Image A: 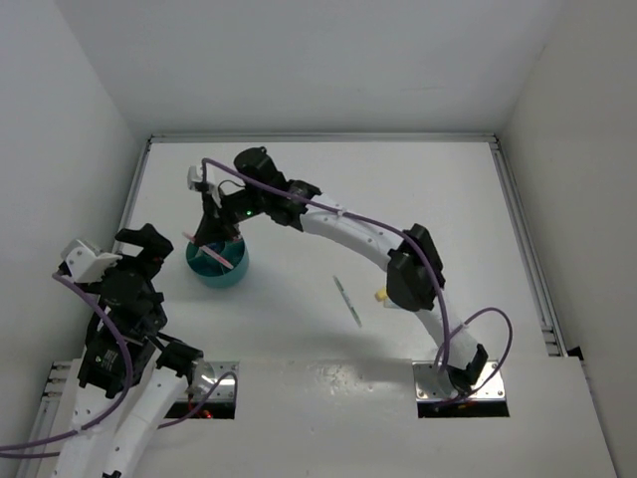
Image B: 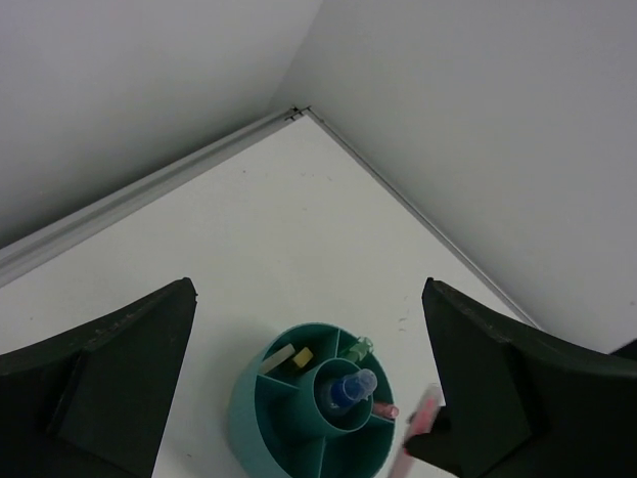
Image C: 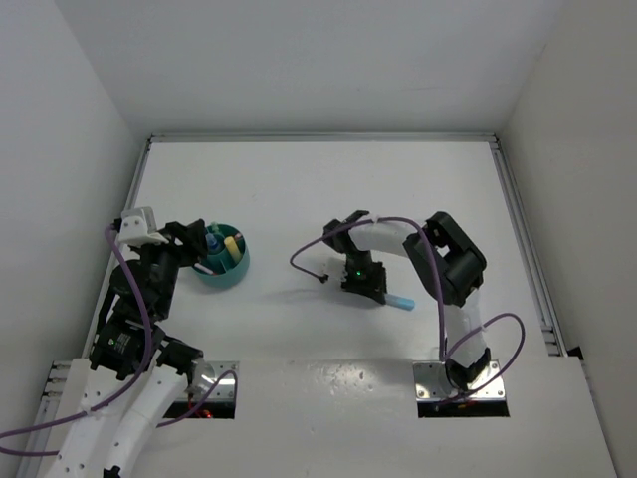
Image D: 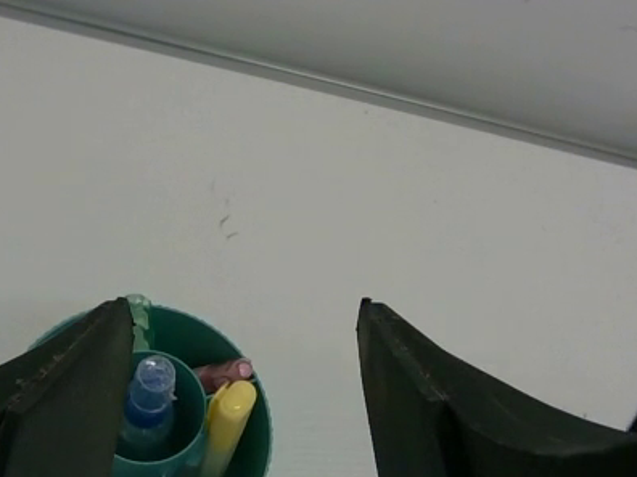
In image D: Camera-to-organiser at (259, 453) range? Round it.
roughly 0.36 m
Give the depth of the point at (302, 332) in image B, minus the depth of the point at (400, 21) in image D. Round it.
-0.34 m
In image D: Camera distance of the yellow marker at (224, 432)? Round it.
roughly 0.32 m
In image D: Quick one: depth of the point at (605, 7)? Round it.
roughly 0.76 m
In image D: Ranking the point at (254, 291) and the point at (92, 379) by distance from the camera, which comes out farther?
the point at (254, 291)
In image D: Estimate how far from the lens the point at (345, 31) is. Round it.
roughly 0.75 m
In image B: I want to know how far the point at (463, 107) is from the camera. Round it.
roughly 0.68 m
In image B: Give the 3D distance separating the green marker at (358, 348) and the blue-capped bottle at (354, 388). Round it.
roughly 0.09 m
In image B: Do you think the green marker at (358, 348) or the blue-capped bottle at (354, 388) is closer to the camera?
the blue-capped bottle
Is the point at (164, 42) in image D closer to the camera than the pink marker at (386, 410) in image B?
no
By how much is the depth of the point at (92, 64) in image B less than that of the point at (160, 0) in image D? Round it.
0.29 m
